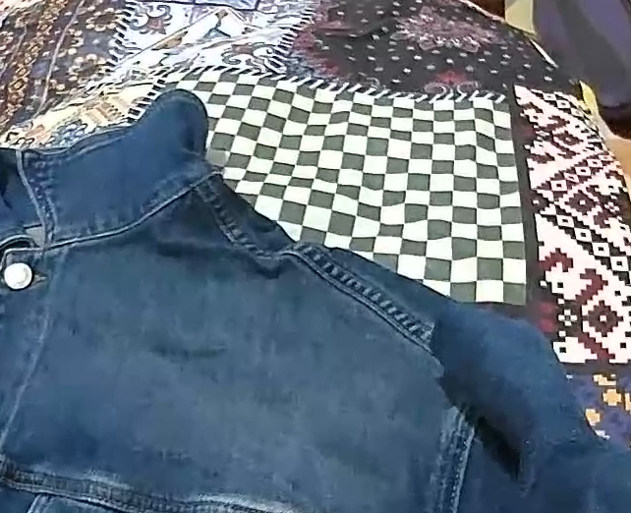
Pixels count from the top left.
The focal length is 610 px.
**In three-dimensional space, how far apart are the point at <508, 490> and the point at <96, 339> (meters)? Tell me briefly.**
I'd say 0.220 m.

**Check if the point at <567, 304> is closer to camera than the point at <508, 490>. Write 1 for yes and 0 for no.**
0

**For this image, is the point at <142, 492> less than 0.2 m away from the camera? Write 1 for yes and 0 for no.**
0

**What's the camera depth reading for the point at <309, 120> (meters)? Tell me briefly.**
About 0.438 m from the camera.

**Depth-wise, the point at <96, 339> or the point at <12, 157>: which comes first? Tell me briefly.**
That would be the point at <96, 339>.

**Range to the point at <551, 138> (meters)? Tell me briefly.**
Roughly 0.409 m from the viewpoint.

